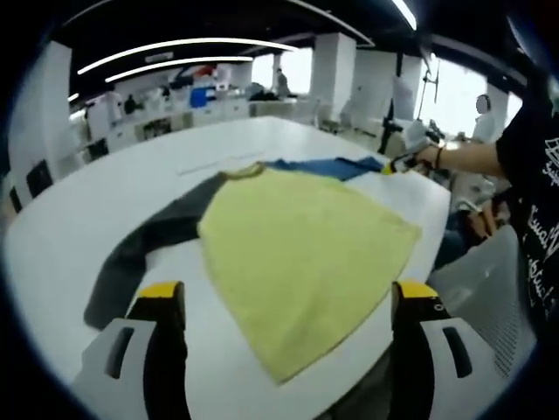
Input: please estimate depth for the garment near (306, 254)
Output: around 10.4 inches
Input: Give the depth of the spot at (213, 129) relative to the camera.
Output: around 33.3 inches
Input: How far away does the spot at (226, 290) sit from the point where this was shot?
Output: around 8.2 inches
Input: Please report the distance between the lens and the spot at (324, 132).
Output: around 35.8 inches
